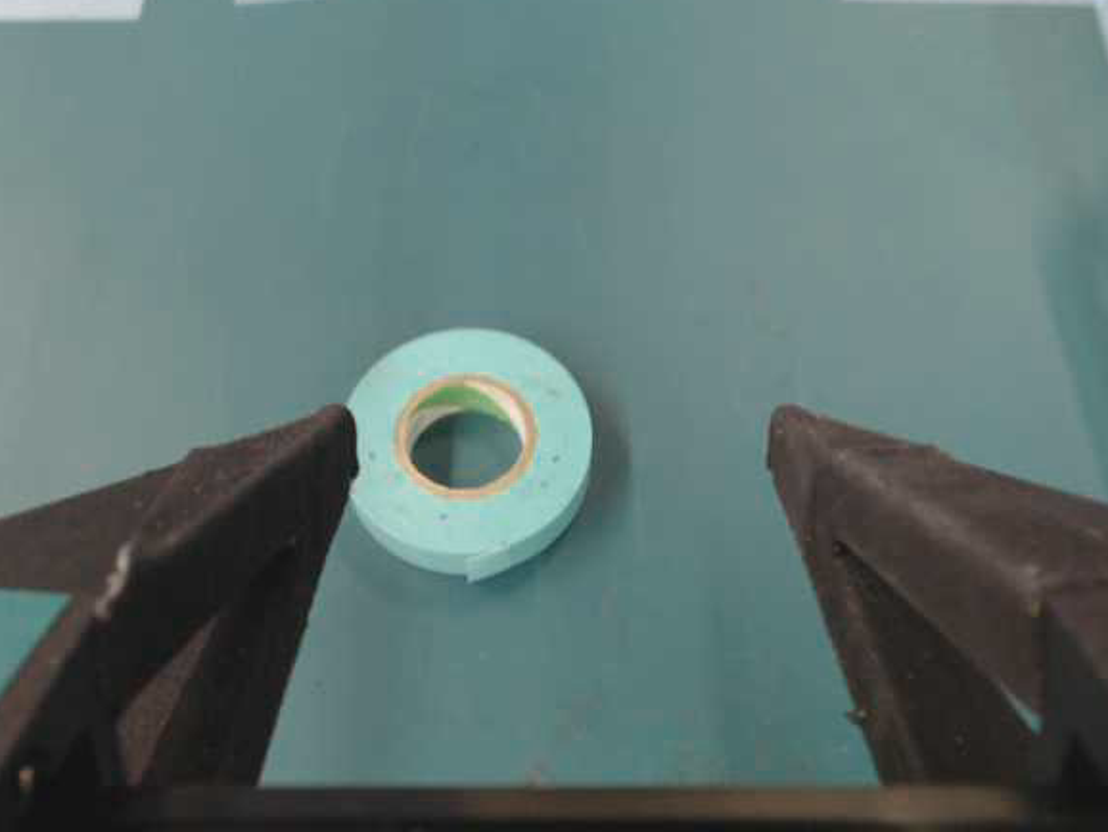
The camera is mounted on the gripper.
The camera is 24.1cm above the tabletop.
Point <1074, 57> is 0.0cm above the tabletop.
